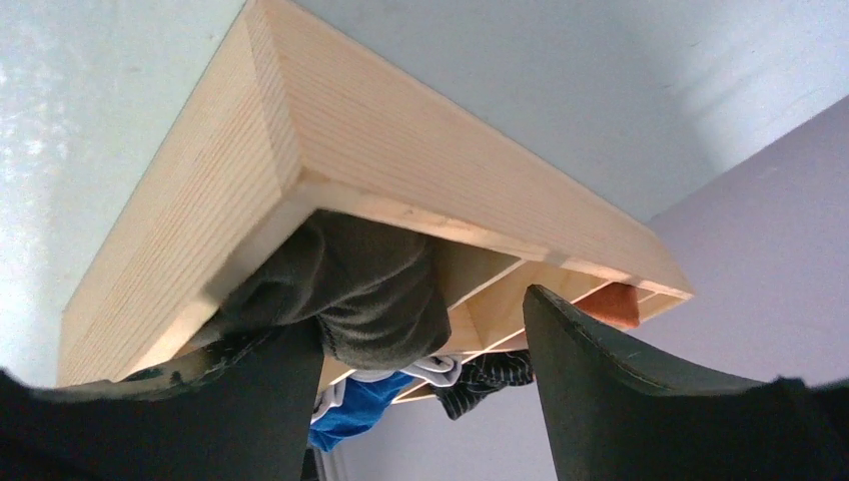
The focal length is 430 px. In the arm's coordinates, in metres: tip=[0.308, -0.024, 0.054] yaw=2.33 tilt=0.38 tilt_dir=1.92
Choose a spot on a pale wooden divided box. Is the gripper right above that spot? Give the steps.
Pale wooden divided box: pixel (310, 130)
Where the gripper would land: (426, 291)
Error right in the image ≈ -0.021 m
Error up in the image ≈ 0.086 m
Image right, in the arm's axes = (cos(yaw), sin(yaw)) = (cos(2.33), sin(2.33)) = (-0.688, 0.725)
Image up, in the arm's axes = (-sin(yaw), cos(yaw)) = (-0.725, -0.688)
Move = error right × image right + error up × image up = -0.021 × (-0.688, 0.725) + 0.086 × (-0.725, -0.688) = (-0.048, -0.074) m
New position = tip + move = (0.308, -0.024) + (-0.048, -0.074) = (0.260, -0.098) m
Distance to move = √((-0.048)² + (-0.074)²) = 0.088 m
Lined up (within 0.02 m)? 0.088 ≥ 0.02, so no
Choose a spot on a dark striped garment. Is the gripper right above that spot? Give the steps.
Dark striped garment: pixel (494, 371)
Where the gripper would land: (426, 291)
Error right in the image ≈ 0.035 m
Error up in the image ≈ -0.106 m
Image right, in the arm's axes = (cos(yaw), sin(yaw)) = (cos(2.33), sin(2.33)) = (-0.688, 0.725)
Image up, in the arm's axes = (-sin(yaw), cos(yaw)) = (-0.725, -0.688)
Move = error right × image right + error up × image up = 0.035 × (-0.688, 0.725) + (-0.106) × (-0.725, -0.688) = (0.053, 0.098) m
New position = tip + move = (0.308, -0.024) + (0.053, 0.098) = (0.361, 0.074) m
Distance to move = √(0.053² + 0.098²) = 0.111 m
Lined up (within 0.02 m)? 0.111 ≥ 0.02, so no
